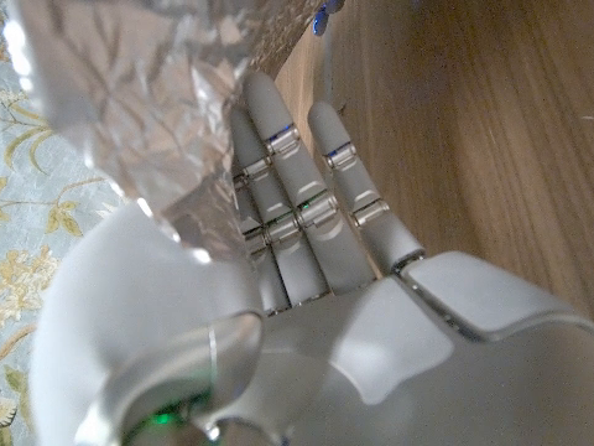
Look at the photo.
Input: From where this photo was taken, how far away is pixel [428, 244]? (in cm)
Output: Estimated at 25.4 centimeters.
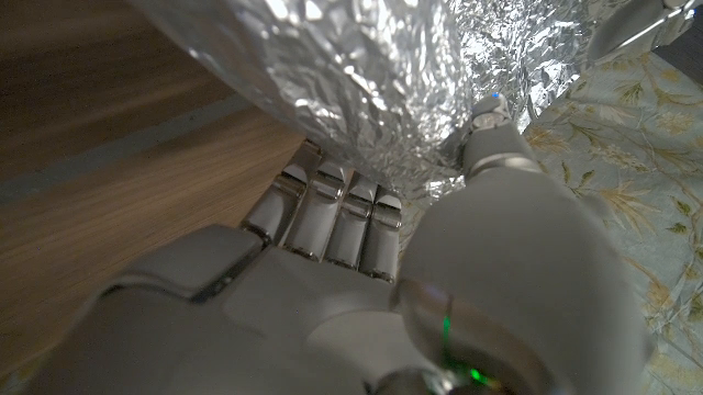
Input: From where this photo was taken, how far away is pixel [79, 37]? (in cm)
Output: Estimated at 14.9 centimeters.
